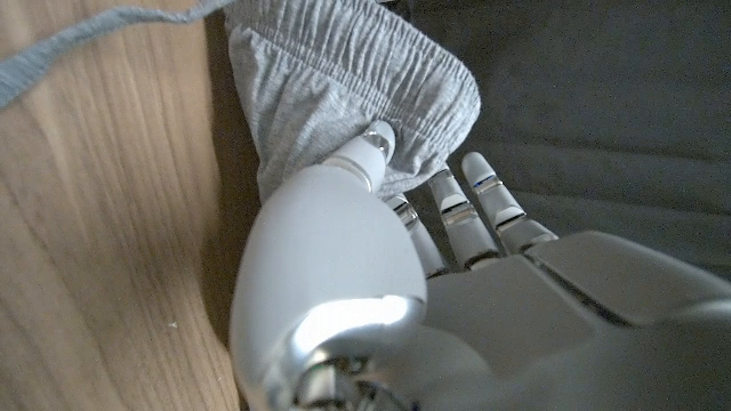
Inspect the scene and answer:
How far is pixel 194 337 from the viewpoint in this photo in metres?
0.18

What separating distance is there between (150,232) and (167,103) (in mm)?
71

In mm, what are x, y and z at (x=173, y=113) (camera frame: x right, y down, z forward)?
(-118, -58, 154)

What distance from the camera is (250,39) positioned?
0.443ft

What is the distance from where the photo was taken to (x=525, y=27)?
43.2 cm

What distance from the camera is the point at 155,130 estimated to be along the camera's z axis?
14.6 centimetres

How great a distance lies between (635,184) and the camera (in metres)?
0.46

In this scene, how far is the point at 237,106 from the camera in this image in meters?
0.20

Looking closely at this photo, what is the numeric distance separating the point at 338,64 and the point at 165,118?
108 mm

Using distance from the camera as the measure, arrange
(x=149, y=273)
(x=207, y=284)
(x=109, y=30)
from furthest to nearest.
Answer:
1. (x=207, y=284)
2. (x=149, y=273)
3. (x=109, y=30)

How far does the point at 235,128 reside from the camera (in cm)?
20.4

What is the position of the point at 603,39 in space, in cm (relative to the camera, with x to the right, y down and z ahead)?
(38.3, -26.5, 40.8)

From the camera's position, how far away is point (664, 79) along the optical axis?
40.3 cm

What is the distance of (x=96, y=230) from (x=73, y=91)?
2.30 inches

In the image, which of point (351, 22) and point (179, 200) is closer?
point (351, 22)

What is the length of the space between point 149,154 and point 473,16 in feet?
1.75

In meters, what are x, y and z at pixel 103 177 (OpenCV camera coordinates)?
(-0.129, -0.018, 0.124)

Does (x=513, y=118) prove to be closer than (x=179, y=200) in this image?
No

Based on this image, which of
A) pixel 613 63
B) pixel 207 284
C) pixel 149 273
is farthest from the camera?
pixel 613 63

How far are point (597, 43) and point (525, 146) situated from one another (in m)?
0.17

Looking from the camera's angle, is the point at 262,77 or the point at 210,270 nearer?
the point at 262,77

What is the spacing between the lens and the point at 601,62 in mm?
418

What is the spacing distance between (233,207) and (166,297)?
0.07 m
